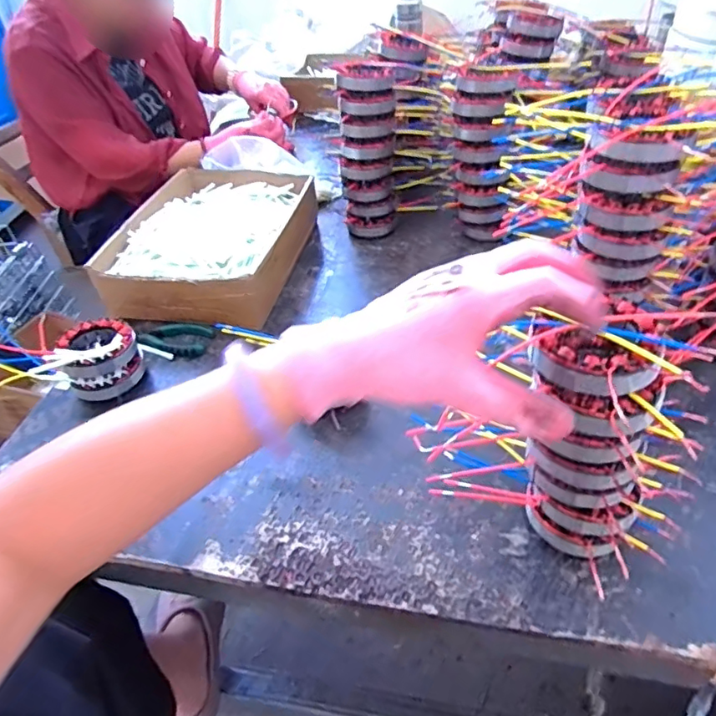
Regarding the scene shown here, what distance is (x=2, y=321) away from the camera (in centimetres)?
137.3

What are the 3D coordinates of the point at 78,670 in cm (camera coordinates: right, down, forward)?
(-22.6, 25.2, 46.9)

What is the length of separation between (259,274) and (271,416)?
46.5 centimetres

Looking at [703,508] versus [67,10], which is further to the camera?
[67,10]

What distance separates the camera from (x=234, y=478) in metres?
0.580

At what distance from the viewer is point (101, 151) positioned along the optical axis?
1064mm

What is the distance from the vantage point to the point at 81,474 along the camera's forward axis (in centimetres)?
29.0

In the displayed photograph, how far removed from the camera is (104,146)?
1.057 metres

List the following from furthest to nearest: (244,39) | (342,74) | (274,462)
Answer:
(244,39) > (342,74) > (274,462)

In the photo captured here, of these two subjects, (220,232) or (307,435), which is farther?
(220,232)

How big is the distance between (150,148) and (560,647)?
1.137 metres

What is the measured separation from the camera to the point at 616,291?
56.7cm

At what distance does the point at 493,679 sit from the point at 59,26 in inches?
52.39

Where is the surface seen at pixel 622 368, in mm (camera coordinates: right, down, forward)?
(169, 6, 349)

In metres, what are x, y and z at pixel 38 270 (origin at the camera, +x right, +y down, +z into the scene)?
(-0.818, -0.227, 1.405)

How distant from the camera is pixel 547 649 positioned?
36.09 inches

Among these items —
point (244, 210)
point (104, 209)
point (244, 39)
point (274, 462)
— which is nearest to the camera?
point (274, 462)

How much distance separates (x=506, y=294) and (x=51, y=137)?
108.7 cm

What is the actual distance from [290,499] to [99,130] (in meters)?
0.866

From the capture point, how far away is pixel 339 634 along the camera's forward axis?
988 millimetres

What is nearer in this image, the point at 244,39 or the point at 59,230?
the point at 59,230

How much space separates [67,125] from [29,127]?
0.320 ft

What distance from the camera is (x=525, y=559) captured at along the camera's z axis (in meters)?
0.495
